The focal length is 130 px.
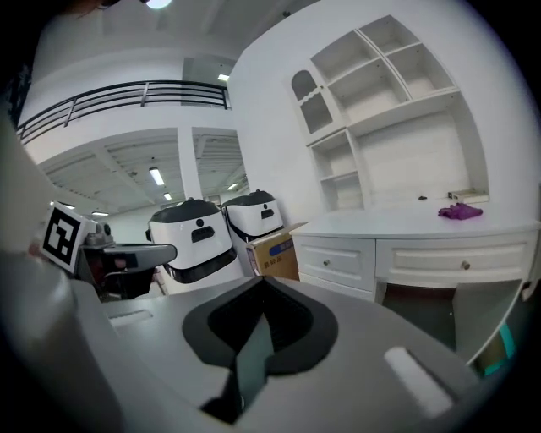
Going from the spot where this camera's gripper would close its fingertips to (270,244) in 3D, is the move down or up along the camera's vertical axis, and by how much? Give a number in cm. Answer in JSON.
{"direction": "down", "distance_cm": 15.6}

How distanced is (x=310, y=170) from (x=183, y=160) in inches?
62.78

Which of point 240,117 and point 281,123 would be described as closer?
point 281,123

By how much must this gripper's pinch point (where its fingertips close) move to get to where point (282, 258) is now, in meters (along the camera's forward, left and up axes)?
(0.808, -0.116, -0.273)

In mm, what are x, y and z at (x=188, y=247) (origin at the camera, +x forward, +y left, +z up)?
(685, 475, -199)

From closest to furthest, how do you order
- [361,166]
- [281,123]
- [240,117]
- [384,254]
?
1. [384,254]
2. [361,166]
3. [281,123]
4. [240,117]

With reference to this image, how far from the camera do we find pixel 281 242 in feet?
3.008

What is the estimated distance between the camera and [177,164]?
2.734 meters

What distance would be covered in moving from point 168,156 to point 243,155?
187.8cm

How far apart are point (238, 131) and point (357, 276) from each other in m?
2.339

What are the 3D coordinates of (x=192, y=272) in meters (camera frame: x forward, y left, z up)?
(0.668, 0.458, -0.353)

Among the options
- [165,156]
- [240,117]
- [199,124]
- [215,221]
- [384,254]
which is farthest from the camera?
[165,156]

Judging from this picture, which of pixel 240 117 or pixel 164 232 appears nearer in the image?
pixel 164 232

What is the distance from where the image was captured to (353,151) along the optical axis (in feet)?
1.941

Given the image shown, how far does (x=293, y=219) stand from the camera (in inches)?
54.04

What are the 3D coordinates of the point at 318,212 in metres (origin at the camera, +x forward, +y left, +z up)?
(1.108, -0.454, 0.015)

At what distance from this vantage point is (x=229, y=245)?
0.942m

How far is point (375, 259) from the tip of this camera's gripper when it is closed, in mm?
437

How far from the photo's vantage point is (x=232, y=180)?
486.6 centimetres

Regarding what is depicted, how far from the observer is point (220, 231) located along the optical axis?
2.904ft

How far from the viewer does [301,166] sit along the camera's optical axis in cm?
113.7

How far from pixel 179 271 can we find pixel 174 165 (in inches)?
126.30

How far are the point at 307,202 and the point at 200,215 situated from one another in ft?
3.001

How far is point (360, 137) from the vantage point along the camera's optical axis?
69.3 cm

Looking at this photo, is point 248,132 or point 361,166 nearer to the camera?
point 361,166

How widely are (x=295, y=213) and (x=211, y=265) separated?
0.935 m

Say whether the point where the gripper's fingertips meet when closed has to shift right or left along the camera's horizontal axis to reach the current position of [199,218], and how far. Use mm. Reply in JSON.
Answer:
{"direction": "left", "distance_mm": 437}
